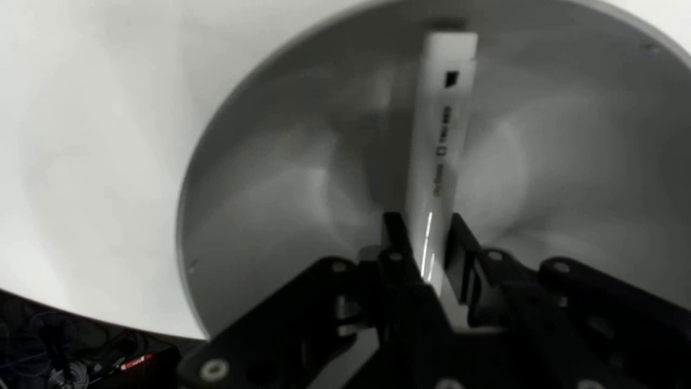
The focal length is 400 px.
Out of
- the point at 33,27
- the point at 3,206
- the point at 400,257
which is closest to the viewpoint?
the point at 400,257

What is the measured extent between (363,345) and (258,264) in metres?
0.060

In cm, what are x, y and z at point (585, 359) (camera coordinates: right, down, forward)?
(4.5, 3.1, 7.6)

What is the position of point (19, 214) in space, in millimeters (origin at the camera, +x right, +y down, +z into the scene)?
(-158, 9, 190)

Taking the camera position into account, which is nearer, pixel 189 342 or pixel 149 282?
pixel 149 282

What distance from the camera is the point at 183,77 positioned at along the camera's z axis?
0.161 meters

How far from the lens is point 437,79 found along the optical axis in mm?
128

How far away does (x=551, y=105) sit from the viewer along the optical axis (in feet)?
0.474

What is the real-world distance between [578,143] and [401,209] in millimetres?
73

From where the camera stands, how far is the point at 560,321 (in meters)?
0.090

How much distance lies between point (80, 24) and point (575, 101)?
187mm

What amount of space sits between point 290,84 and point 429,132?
49 millimetres

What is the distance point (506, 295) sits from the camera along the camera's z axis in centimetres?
9.9

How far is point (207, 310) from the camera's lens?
0.130 m

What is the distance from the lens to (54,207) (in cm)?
18.8

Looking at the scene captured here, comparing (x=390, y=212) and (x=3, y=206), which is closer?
(x=390, y=212)

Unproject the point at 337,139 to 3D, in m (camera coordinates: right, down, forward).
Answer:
(-0.004, -0.022, 0.157)

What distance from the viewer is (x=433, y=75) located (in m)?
0.128

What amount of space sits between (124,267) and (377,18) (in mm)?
176

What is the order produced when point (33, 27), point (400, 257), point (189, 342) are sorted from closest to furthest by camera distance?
point (400, 257) → point (33, 27) → point (189, 342)

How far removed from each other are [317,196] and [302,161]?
1.8 cm

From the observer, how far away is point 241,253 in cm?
14.2

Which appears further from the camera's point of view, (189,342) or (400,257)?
(189,342)
